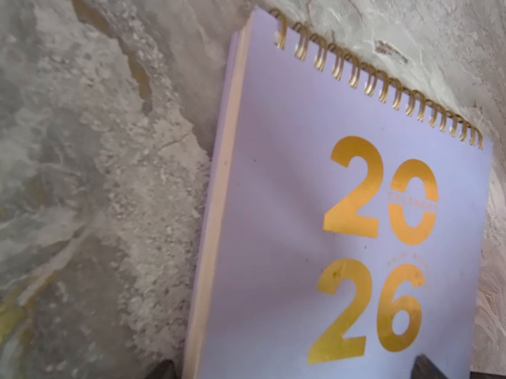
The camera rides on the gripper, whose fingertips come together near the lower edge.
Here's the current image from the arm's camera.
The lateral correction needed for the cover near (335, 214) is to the right.
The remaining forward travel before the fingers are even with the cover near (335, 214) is 4 cm.
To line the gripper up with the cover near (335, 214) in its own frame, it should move 1 cm to the right and 3 cm up.
